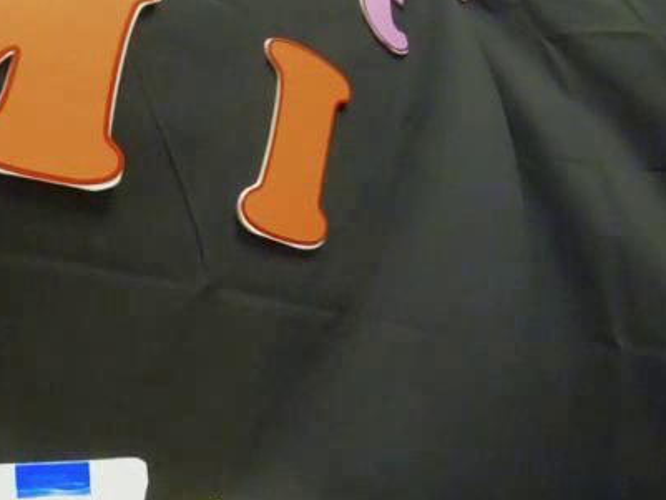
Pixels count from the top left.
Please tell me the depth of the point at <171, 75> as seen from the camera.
0.567 meters
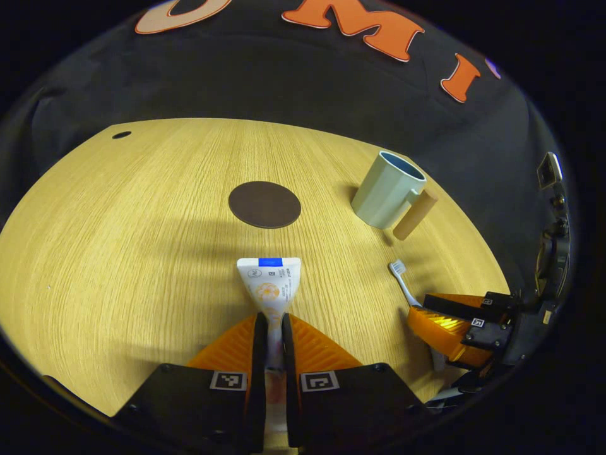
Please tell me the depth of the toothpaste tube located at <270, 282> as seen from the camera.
0.119 meters
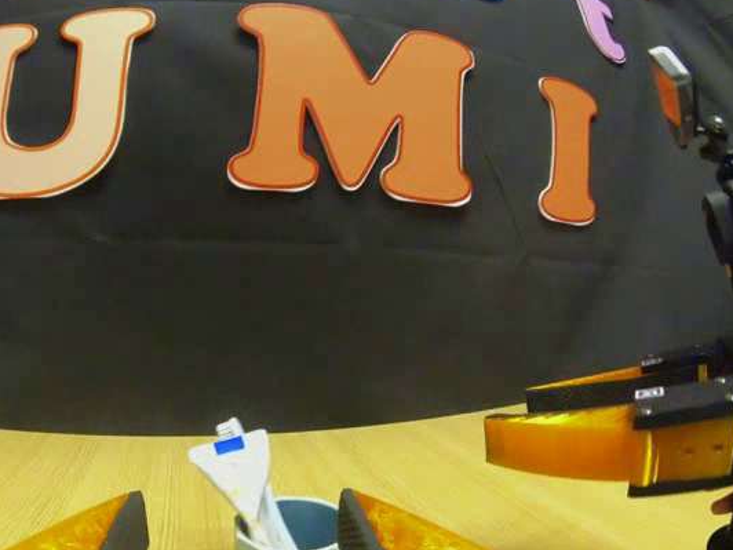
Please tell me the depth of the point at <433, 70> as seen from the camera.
0.648 meters
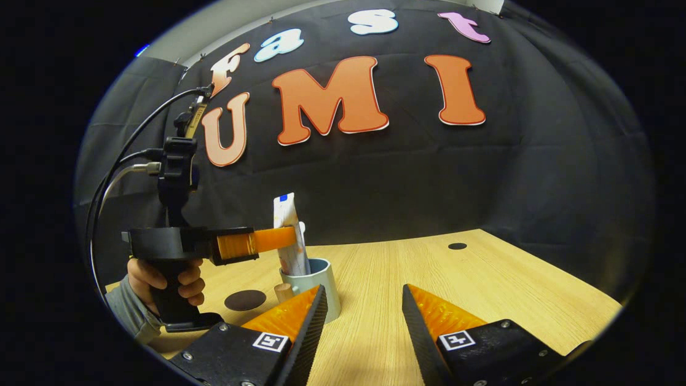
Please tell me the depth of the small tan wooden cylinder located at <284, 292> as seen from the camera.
0.176 meters
